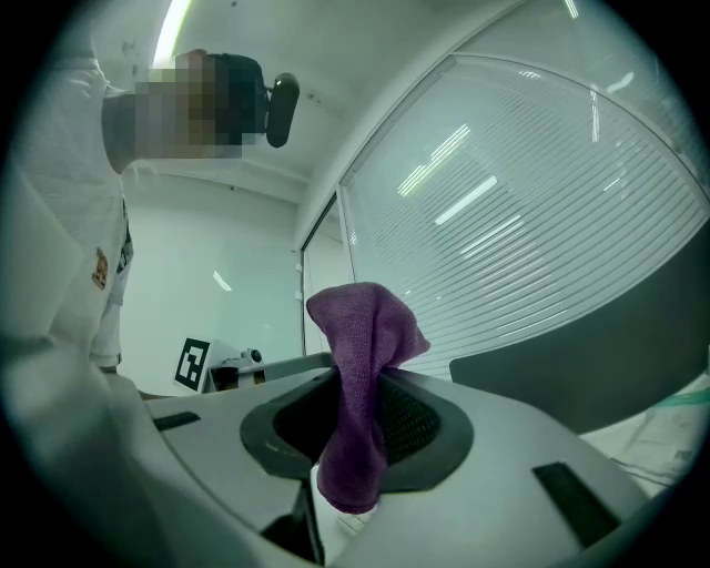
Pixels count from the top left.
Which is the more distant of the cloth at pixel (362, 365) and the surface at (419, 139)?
The surface at (419, 139), it's more distant.
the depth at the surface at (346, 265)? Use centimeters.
I'd estimate 98.0 cm.
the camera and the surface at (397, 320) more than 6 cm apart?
yes
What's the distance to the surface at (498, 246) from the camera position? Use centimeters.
37.2 cm from the camera.
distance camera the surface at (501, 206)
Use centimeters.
The surface at (501, 206) sits about 36.5 cm away.
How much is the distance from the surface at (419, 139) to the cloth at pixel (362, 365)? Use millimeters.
Straight line: 1014 mm.
